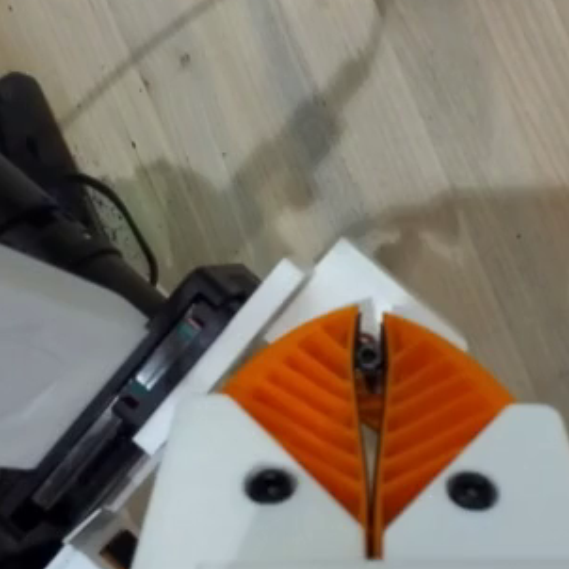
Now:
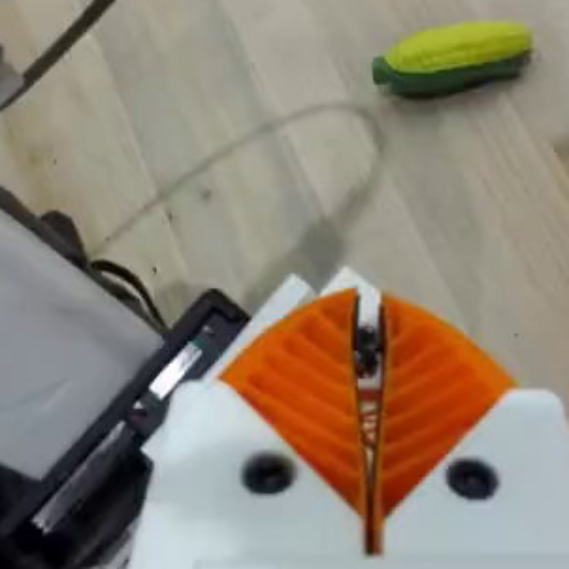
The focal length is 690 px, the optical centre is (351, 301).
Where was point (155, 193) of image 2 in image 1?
[127, 53]
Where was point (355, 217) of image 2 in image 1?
[351, 94]
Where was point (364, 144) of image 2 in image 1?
[364, 4]
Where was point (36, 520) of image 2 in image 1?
[35, 498]
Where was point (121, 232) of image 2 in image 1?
[93, 99]
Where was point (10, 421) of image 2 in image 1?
out of view
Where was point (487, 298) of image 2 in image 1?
[490, 196]
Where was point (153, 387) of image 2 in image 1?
[140, 377]
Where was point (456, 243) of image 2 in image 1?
[462, 132]
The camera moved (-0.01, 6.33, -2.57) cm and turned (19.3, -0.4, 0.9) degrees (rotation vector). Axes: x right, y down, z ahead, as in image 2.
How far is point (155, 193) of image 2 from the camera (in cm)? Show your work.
Same point in image 1: (127, 53)
Lens distortion: small
With the camera's turn undone = (127, 53) rotated by (-19.3, 0.4, -0.9) degrees = (143, 299)
Disparity in y = 299 − 193 = 106 px
Pixels from centre = 299 − 301 = -2 px
Depth = (focal length × move down − pixels from centre × move ahead) ÷ disparity = (690 × 6.33 − (-2) × (-2.57)) ÷ 106 = (4367.7 − 5.14) ÷ 106 = 4362.56 ÷ 106 = 41.2 cm
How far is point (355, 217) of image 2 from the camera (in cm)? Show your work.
Same point in image 1: (351, 94)
Lens distortion: small
With the camera's turn undone = (351, 94) rotated by (-19.3, 0.4, -0.9) degrees = (354, 332)
Disparity in y = 332 − 217 = 115 px
Pixels from centre = 332 − 301 = 31 px
Depth = (focal length × move down − pixels from centre × move ahead) ÷ disparity = (690 × 6.33 − 31 × (-2.57)) ÷ 115 = (4367.7 − (-79.67)) ÷ 115 = 4447.37 ÷ 115 = 38.7 cm
